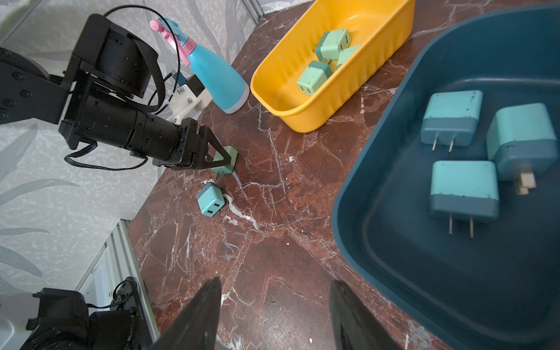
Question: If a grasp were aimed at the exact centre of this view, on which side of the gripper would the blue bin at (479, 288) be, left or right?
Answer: Right

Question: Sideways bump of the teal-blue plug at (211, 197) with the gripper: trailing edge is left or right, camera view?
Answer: Right

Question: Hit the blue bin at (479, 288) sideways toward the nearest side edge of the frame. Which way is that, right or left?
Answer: Right

